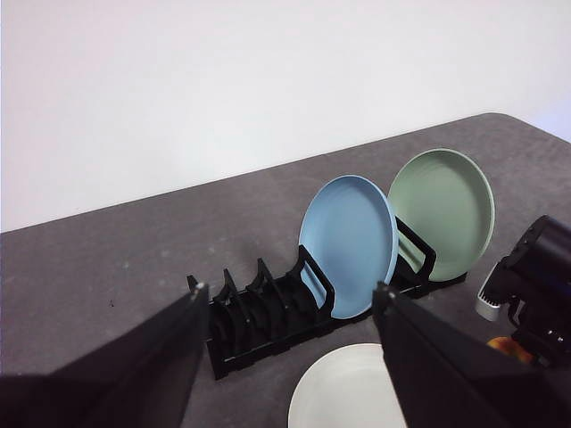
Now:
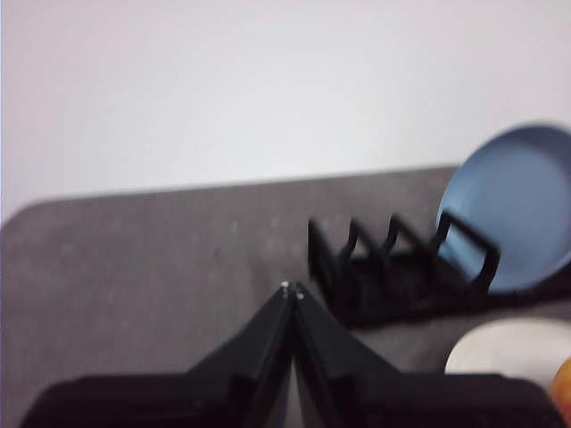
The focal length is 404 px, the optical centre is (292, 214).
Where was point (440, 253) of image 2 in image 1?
[302, 277]
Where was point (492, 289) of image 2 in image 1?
[333, 315]
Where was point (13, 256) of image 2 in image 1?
out of view
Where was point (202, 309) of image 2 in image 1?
hidden
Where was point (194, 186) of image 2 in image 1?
[82, 212]
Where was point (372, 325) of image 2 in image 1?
[244, 361]
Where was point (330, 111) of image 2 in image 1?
[206, 123]
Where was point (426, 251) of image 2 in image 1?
[280, 299]
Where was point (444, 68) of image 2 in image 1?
[308, 72]
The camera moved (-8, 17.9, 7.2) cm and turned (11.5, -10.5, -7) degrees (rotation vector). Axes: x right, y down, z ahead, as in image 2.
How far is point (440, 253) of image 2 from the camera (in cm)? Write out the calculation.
Same point in image 1: (302, 277)
Lens distortion: small
Without the rotation = (302, 277) rotated by (-11.5, 10.5, 7) degrees = (366, 372)
Parallax in y = 372 - 253 = 119 px
Pixels from centre = 372 - 214 = 158 px
Depth = (focal length · move down - pixels from centre · move ahead) / parallax = (404 · 17.9 - 158 · 7.2) / 119 = (7231.6 - 1137.6) / 119 = 6094 / 119 = 51.2 cm
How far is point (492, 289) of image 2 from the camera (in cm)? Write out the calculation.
Same point in image 1: (333, 315)
Lens distortion: small
Without the rotation = (333, 315) rotated by (-11.5, 10.5, 7) degrees = (397, 422)
Parallax in y = 422 - 289 = 133 px
Pixels from centre = 422 - 214 = 208 px
Depth = (focal length · move down - pixels from centre · move ahead) / parallax = (404 · 17.9 - 208 · 7.2) / 133 = (7231.6 - 1497.6) / 133 = 5734 / 133 = 43.1 cm
